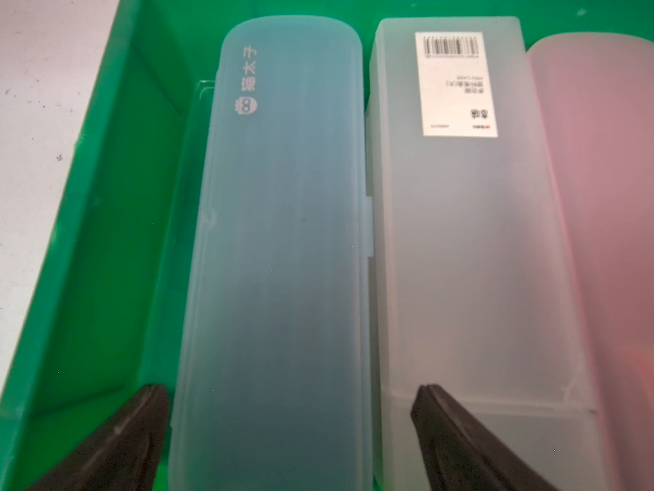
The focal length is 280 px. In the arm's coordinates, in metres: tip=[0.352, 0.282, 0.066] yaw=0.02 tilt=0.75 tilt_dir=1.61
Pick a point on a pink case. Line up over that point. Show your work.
Pink case: at (624, 131)
Spot straight below the gripper: (302, 399)
Gap right in the picture ≈ 0.156 m
Gap up in the picture ≈ 0.110 m
Picture right, in the arm's axes = (cos(yaw), sin(yaw)) = (cos(0.02), sin(0.02)) = (1.000, 0.020)
Picture up, in the arm's axes = (-sin(yaw), cos(yaw)) = (-0.020, 1.000)
Move = gap right · picture right + gap up · picture up = 0.156 · (1.000, 0.020) + 0.110 · (-0.020, 1.000) = (0.154, 0.113) m
Target = tip + move = (0.352, 0.282) + (0.154, 0.113) = (0.506, 0.395) m
Length of the move = √(0.154² + 0.113²) = 0.191 m
Lined up before the move (within 0.02 m)? 0.191 ≥ 0.02, so no
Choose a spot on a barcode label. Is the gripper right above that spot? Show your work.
Barcode label: at (438, 45)
Spot straight below the gripper: (302, 399)
Gap right in the picture ≈ 0.067 m
Gap up in the picture ≈ 0.150 m
Picture right, in the arm's axes = (cos(yaw), sin(yaw)) = (cos(0.02), sin(0.02)) = (1.000, 0.020)
Picture up, in the arm's axes = (-sin(yaw), cos(yaw)) = (-0.020, 1.000)
Move = gap right · picture right + gap up · picture up = 0.067 · (1.000, 0.020) + 0.150 · (-0.020, 1.000) = (0.064, 0.151) m
Target = tip + move = (0.352, 0.282) + (0.064, 0.151) = (0.416, 0.433) m
Length of the move = √(0.064² + 0.151²) = 0.164 m
Lined up (within 0.02 m)? 0.164 ≥ 0.02, so no
